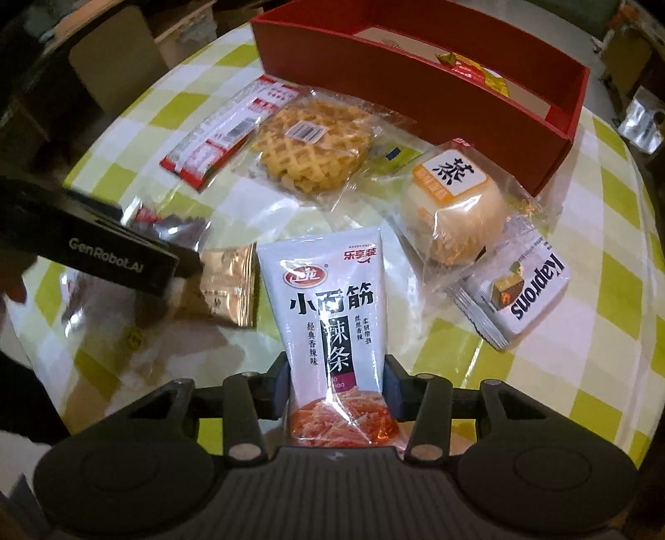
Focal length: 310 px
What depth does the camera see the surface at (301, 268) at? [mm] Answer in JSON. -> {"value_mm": 150}
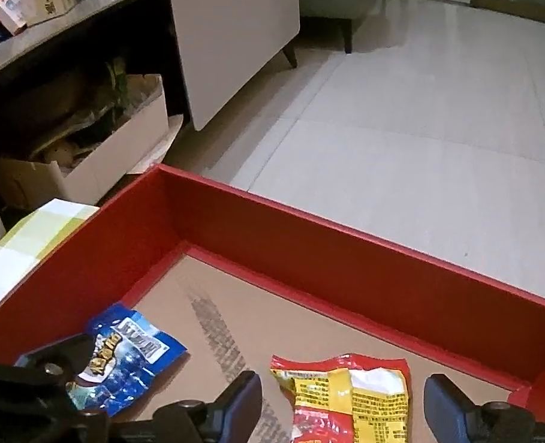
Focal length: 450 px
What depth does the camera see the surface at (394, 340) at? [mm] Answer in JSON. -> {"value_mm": 249}
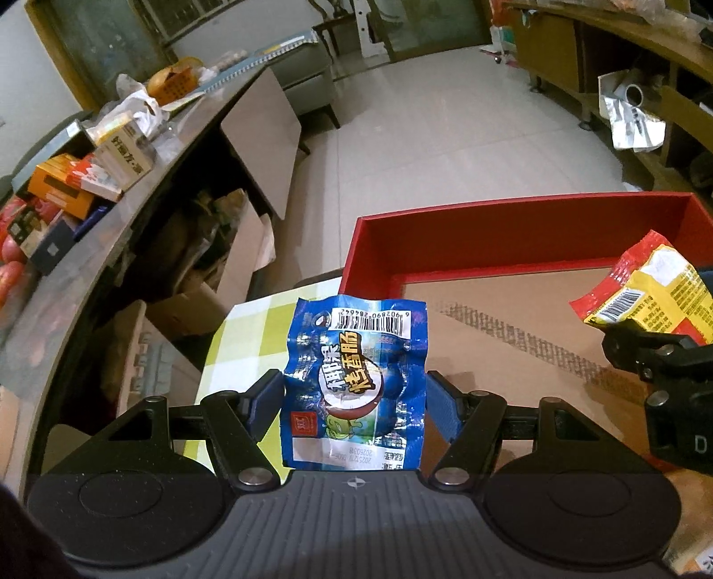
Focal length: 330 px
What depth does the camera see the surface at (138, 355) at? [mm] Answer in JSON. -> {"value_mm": 320}
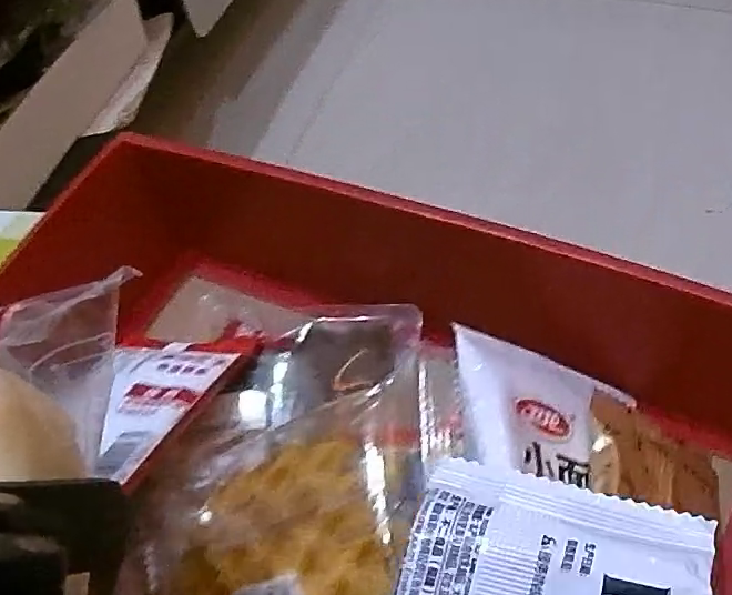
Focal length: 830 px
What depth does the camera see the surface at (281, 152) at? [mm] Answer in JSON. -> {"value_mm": 821}
